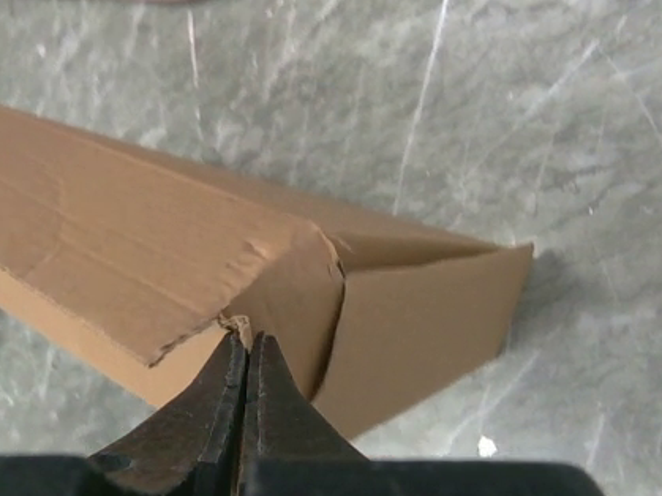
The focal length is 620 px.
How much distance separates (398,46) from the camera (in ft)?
1.228

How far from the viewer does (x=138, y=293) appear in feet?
0.455

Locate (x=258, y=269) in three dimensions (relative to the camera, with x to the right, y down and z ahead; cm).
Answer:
(-1.7, 0.5, 14.7)

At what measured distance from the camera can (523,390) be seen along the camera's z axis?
318 mm

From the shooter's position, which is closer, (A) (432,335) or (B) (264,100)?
(A) (432,335)

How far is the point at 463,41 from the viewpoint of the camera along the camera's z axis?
1.164 ft

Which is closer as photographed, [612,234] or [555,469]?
[555,469]

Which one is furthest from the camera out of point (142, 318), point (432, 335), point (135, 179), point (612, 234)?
point (612, 234)

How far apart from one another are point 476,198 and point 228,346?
0.235 m

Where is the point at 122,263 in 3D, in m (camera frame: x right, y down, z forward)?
(-0.052, 0.004, 0.150)

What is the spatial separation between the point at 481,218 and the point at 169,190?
19.8cm

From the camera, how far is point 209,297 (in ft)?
0.452

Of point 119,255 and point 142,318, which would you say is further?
point 119,255

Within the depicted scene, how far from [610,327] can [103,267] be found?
9.62 inches

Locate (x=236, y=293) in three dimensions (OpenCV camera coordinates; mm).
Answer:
(-22, 10, 140)

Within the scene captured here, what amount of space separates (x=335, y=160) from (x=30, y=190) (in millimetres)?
227

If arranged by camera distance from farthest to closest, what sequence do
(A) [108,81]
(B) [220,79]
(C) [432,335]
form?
(A) [108,81]
(B) [220,79]
(C) [432,335]

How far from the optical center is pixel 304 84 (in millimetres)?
405

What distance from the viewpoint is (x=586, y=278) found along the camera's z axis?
0.310 m

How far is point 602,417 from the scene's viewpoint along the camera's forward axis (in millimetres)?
299

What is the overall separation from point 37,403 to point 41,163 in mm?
380

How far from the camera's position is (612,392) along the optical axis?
11.74 inches

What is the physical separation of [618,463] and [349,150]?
21.8 cm
